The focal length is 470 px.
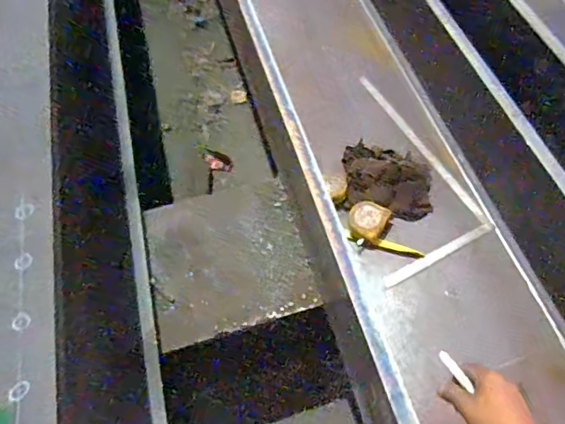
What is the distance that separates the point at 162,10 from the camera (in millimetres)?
2178

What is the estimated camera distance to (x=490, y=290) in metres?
0.810

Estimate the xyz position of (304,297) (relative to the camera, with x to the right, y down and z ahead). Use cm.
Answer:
(5.6, 20.0, 111.1)

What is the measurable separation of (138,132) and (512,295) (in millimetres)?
1624

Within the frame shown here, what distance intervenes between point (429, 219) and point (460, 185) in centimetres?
9.9

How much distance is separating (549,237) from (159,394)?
0.814 metres

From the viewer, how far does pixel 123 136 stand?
1332mm

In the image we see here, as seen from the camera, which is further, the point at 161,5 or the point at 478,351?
the point at 161,5

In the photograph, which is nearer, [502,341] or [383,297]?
[502,341]

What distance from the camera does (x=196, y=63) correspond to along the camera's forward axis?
2144 millimetres

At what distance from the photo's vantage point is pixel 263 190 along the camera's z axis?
1262 mm

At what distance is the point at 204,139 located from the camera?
6.429 ft

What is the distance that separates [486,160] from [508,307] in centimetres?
31.3

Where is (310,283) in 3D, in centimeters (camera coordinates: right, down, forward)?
(7.0, 17.1, 112.3)

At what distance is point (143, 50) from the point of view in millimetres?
2249

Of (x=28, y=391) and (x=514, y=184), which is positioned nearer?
(x=28, y=391)

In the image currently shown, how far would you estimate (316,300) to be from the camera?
1.115 m

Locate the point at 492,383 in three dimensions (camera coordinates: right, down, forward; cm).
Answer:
(23.6, 19.5, 49.4)

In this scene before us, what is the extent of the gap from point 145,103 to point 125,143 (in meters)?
0.807

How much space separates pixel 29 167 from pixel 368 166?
2.175 ft

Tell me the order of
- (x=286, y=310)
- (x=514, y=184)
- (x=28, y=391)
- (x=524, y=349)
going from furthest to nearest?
1. (x=286, y=310)
2. (x=514, y=184)
3. (x=524, y=349)
4. (x=28, y=391)

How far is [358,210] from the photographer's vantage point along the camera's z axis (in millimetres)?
911

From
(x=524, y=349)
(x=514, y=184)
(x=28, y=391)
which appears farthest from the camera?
(x=514, y=184)
